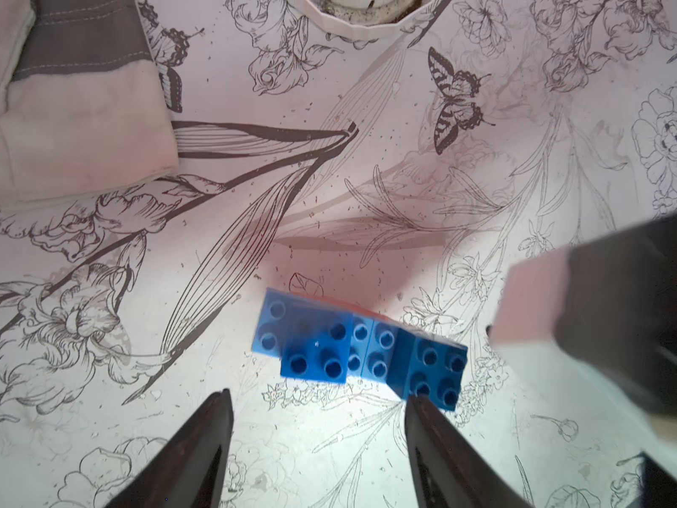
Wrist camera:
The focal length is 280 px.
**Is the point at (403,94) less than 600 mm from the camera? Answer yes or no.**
yes

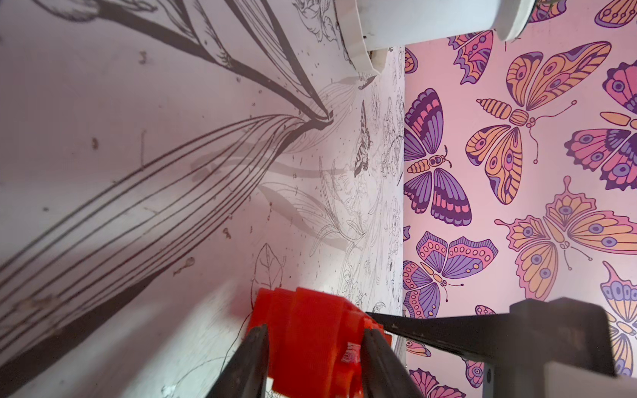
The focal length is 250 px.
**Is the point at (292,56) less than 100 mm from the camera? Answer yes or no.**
no

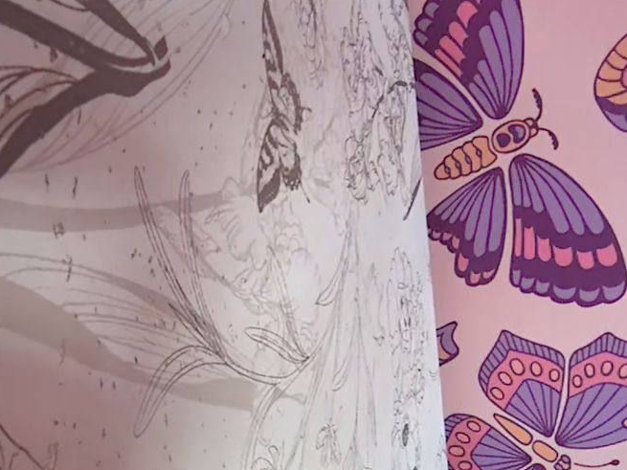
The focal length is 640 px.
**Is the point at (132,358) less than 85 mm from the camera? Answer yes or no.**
no

